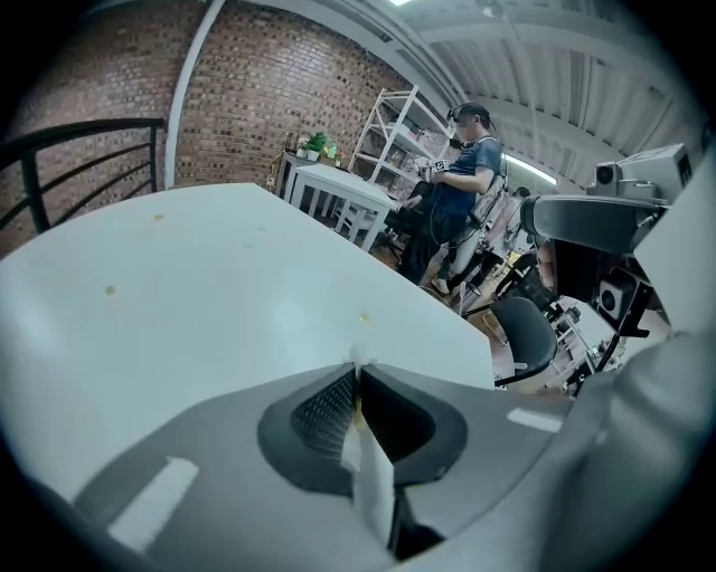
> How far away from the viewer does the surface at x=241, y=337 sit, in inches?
approx. 4.1 in
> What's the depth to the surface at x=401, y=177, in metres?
approx. 2.546 m
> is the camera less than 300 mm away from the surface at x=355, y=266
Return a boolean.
true
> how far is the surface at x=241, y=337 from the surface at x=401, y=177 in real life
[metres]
approx. 3.168 m
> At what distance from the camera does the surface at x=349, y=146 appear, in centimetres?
approx. 191.5 cm
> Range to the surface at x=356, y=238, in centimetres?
approx. 227.0 cm
